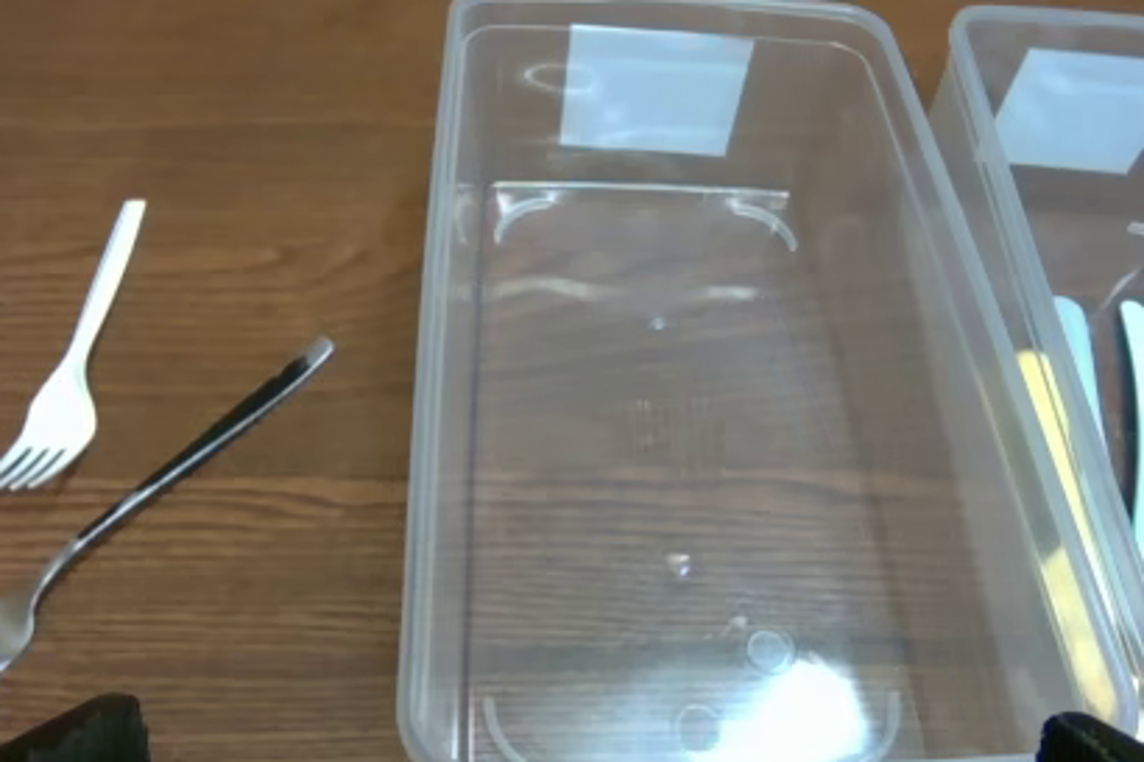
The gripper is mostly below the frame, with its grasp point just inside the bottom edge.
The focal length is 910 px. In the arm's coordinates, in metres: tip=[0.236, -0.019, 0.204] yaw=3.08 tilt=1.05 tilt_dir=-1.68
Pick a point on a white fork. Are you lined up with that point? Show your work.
White fork: pixel (54, 436)
Spot straight below the gripper: below the picture
Offset right in the picture: about -0.188 m
Offset up in the picture: about 0.163 m
Picture right, in the arm's axes = (cos(yaw), sin(yaw)) = (cos(3.08), sin(3.08)) = (-0.998, 0.062)
Picture up, in the arm's axes = (-sin(yaw), cos(yaw)) = (-0.062, -0.998)
Move = offset right * picture right + offset up * picture up = -0.188 * (-0.998, 0.062) + 0.163 * (-0.062, -0.998) = (0.178, -0.174) m
New position = tip + move = (0.236, -0.019) + (0.178, -0.174) = (0.414, -0.193) m
Distance to move = sqrt(0.178^2 + (-0.174)^2) = 0.249 m
Lined up (within 0.02 m)? 0.249 >= 0.02, so no
